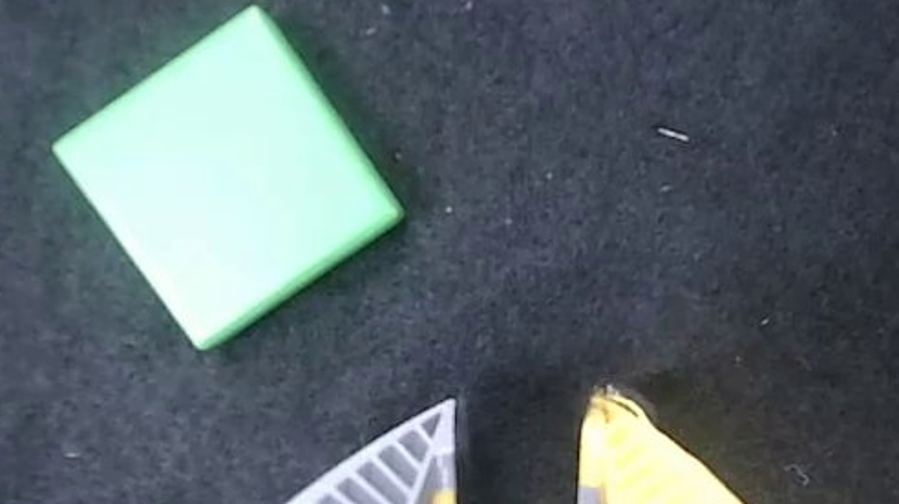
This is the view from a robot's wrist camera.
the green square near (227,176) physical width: 3 cm
